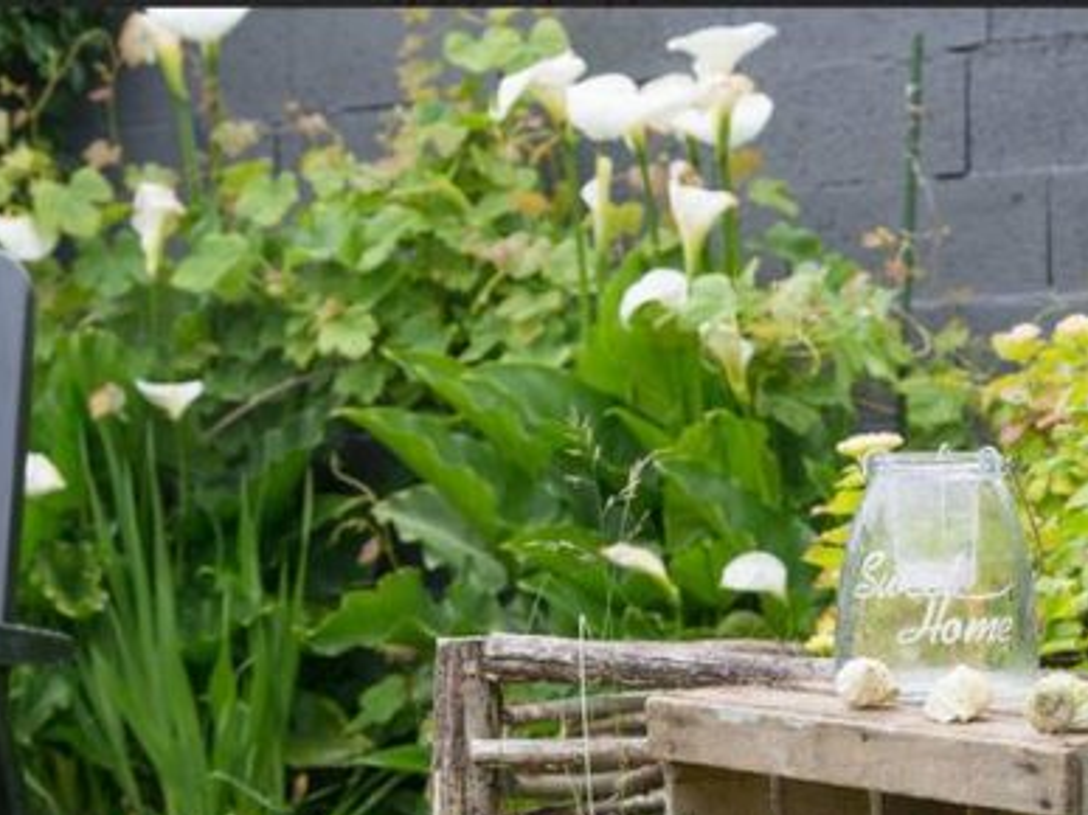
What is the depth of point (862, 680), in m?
3.541
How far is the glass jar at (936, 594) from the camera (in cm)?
369.4
